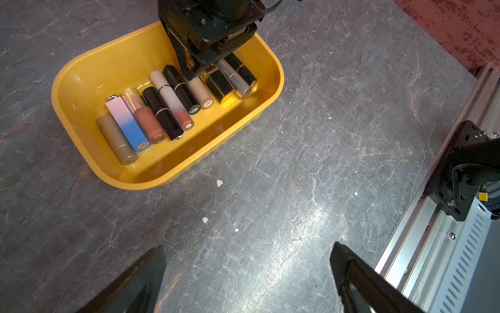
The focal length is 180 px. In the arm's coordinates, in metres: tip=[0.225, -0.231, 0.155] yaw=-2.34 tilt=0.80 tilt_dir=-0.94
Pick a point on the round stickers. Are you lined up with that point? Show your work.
Round stickers: at (207, 103)
Spot straight below the gripper: (228, 231)
Gap right in the picture ≈ -0.038 m
Gap up in the picture ≈ 0.166 m
Picture right, in the arm's axes = (cos(yaw), sin(yaw)) = (cos(-2.34), sin(-2.34)) = (-0.696, -0.718)
Picture up, in the arm's axes = (-sin(yaw), cos(yaw)) = (0.718, -0.696)
Move = gap right × picture right + gap up × picture up = -0.038 × (-0.696, -0.718) + 0.166 × (0.718, -0.696) = (0.146, -0.088) m
New position = tip + move = (0.225, -0.231) + (0.146, -0.088) = (0.371, -0.319) m
Distance to move = √(0.146² + (-0.088)²) = 0.170 m
Lined up (within 0.02 m)? 0.170 ≥ 0.02, so no
